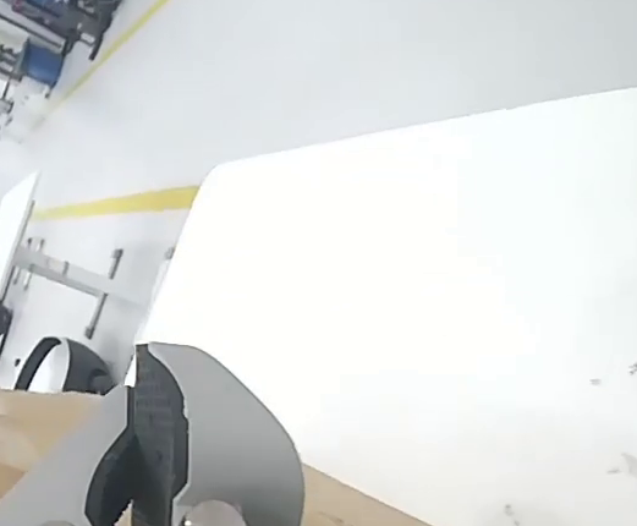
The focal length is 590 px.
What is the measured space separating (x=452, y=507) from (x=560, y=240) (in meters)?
0.16

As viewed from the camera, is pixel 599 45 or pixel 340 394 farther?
pixel 599 45

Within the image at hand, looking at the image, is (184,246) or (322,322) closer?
(322,322)

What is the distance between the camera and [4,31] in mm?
5761

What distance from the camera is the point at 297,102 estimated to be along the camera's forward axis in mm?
2007

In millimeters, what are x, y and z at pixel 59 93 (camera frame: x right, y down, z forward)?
(-2592, -1776, 5891)

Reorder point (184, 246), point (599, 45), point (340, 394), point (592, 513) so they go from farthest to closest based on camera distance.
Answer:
point (599, 45)
point (184, 246)
point (340, 394)
point (592, 513)

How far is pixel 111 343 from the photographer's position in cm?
251.7

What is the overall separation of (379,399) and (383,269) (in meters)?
0.10

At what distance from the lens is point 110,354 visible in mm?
2462

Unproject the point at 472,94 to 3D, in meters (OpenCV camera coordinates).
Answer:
(0.305, -0.343, 1.420)

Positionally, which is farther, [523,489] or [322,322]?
[322,322]

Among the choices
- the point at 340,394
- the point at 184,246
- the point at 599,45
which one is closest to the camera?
the point at 340,394

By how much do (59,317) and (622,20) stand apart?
9.695ft

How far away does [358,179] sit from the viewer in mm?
535

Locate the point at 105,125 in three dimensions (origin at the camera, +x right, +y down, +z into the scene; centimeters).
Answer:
(-140.9, -95.2, 394.3)

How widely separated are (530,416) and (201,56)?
2.83 metres

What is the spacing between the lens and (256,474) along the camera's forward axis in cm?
9.0

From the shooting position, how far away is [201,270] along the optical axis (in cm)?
71.8

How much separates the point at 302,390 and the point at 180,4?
3427mm

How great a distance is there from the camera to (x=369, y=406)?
42.0 cm

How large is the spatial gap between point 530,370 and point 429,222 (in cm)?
14.1

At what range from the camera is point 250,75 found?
7.763ft
